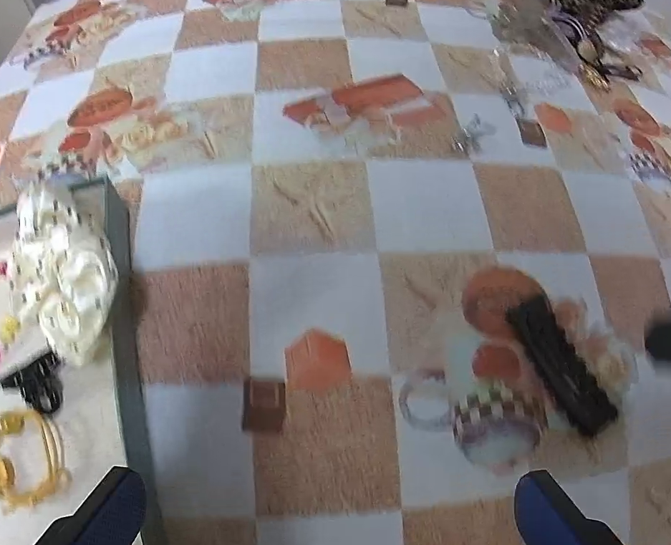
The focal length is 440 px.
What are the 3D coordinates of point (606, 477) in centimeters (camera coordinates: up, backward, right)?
(-10.2, -18.4, 14.6)

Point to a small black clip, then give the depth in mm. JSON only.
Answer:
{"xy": [37, 382], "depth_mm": 175}

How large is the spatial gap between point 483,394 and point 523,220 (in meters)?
0.109

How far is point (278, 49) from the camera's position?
30.2 centimetres

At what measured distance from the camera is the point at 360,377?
203mm

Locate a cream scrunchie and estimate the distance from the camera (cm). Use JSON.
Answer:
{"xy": [66, 278], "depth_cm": 16.3}

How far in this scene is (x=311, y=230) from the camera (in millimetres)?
235

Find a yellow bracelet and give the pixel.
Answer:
[26, 460]

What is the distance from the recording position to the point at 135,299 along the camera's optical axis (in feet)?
0.704

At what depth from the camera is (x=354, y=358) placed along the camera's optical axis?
20.7cm

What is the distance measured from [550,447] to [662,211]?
0.675 feet

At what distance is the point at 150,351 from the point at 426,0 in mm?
364

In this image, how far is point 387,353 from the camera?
208 mm

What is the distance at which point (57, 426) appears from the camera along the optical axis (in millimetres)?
180

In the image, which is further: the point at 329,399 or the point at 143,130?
the point at 143,130

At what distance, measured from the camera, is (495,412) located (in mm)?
198

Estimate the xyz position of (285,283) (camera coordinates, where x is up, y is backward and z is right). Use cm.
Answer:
(-0.5, -22.2, -2.5)

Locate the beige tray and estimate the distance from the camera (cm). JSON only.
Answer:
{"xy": [130, 399], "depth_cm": 17.3}

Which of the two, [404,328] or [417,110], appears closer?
[404,328]

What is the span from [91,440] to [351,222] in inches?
6.91

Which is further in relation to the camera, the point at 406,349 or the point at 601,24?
the point at 601,24
